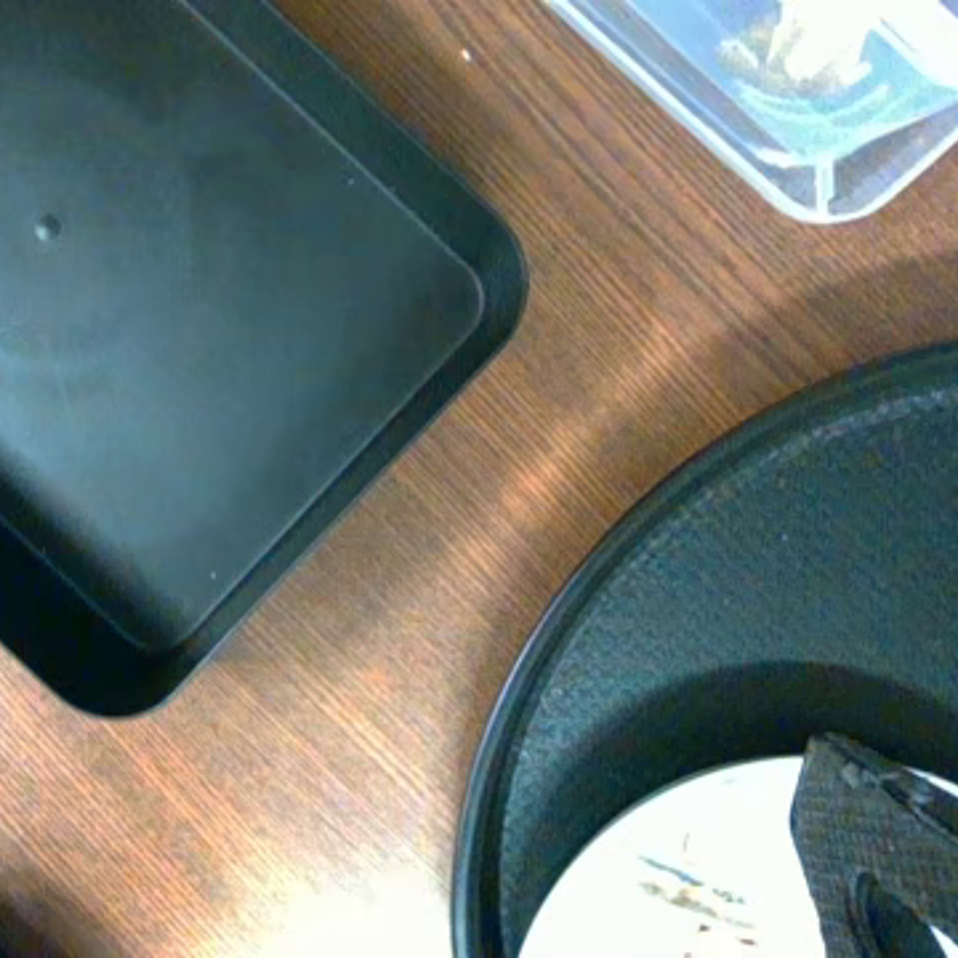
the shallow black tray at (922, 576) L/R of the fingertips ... right
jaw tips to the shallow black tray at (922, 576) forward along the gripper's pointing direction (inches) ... 6
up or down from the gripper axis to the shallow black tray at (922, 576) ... down
